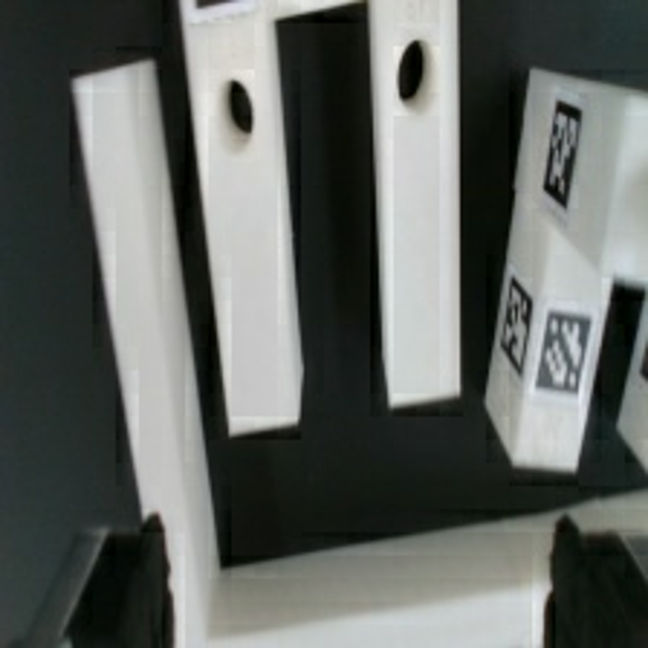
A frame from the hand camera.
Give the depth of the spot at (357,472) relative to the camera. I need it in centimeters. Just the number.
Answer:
23.6
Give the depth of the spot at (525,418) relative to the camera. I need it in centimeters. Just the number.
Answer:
19.6
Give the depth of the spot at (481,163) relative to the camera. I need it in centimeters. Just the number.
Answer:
20.6
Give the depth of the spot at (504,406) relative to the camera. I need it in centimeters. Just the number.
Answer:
20.9
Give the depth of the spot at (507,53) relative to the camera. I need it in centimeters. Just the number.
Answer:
19.7
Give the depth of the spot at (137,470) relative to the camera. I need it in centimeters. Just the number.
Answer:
20.5
